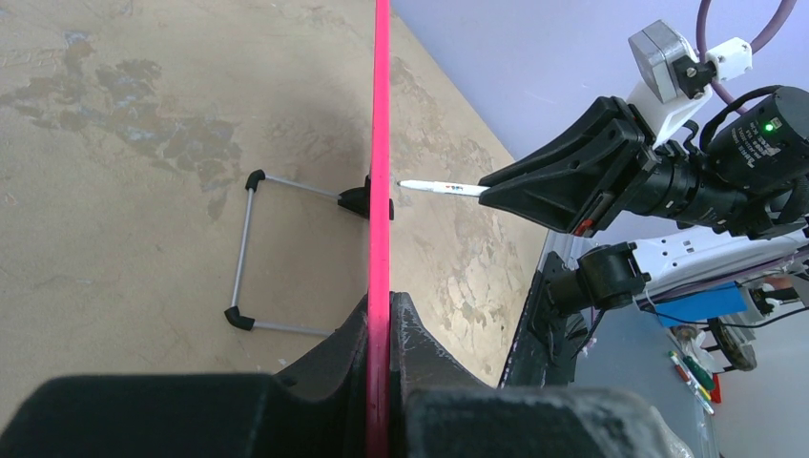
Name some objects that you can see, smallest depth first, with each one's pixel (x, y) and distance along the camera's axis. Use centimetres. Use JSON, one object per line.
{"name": "metal rod square frame", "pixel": [233, 315], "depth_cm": 33.2}
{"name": "blue box", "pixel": [725, 299], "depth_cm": 78.6}

